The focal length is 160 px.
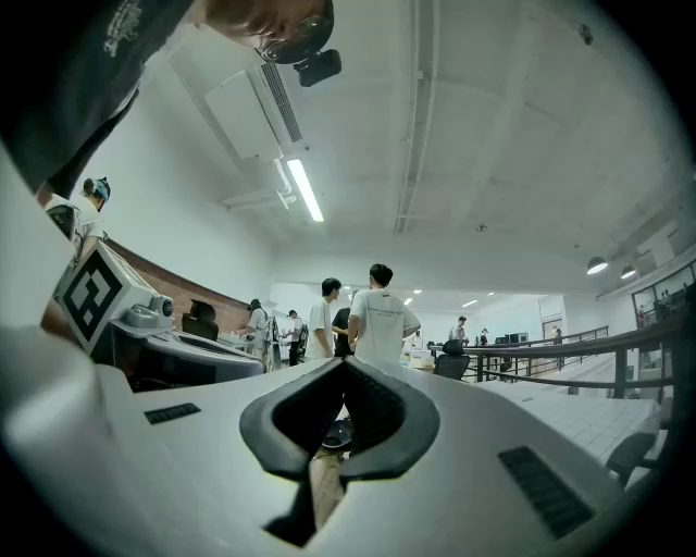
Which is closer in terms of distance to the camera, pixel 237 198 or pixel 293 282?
pixel 237 198

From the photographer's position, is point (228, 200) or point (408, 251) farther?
point (408, 251)

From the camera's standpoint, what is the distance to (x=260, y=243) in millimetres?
3374

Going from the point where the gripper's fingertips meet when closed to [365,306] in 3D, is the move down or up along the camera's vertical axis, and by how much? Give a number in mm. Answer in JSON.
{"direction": "down", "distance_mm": 178}

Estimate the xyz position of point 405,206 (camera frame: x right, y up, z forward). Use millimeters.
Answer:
(1134, 1374, 2949)

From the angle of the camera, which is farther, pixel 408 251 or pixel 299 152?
pixel 408 251

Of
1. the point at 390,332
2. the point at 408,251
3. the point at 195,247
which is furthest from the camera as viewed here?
the point at 408,251

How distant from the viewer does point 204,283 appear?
2.215 meters

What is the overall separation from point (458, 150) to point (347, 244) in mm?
2793

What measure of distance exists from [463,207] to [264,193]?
3.536 meters

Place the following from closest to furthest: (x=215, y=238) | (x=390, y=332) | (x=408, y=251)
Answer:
1. (x=390, y=332)
2. (x=215, y=238)
3. (x=408, y=251)

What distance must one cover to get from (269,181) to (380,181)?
6.031 ft

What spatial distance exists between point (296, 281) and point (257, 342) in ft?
5.303

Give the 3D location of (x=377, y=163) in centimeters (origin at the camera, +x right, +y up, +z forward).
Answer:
(47.6, 172.5, 219.4)

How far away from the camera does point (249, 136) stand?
50.21 inches

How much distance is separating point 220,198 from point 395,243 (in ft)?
11.727

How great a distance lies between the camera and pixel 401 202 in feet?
8.899

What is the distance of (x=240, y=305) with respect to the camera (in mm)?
3019

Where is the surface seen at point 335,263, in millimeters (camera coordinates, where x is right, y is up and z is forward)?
(-253, 296, 3696)

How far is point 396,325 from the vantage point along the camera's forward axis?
4.104ft

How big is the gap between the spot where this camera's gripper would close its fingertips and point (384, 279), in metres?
1.392

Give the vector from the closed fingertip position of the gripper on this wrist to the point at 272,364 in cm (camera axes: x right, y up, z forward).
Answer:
(-130.8, -151.1, 246.2)

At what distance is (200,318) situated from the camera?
1.246 meters

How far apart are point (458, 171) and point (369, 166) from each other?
1.480 metres

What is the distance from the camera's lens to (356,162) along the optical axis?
2.205 m

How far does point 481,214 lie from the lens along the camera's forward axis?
2792mm

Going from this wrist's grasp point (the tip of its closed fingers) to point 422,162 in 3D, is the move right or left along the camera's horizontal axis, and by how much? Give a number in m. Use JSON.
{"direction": "right", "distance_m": 1.073}
